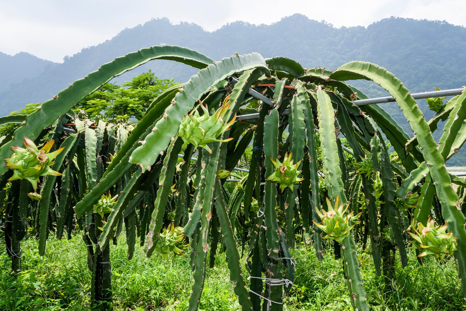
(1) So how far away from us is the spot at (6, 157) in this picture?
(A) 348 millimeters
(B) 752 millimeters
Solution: (B) 752 millimeters
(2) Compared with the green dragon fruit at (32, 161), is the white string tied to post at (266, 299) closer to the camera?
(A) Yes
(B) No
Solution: (B) No
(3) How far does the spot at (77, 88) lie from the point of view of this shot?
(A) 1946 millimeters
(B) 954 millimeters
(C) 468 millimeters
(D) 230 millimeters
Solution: (B) 954 millimeters
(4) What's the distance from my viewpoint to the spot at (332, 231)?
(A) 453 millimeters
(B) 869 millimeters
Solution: (B) 869 millimeters
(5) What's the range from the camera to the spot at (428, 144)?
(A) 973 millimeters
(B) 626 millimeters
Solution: (A) 973 millimeters
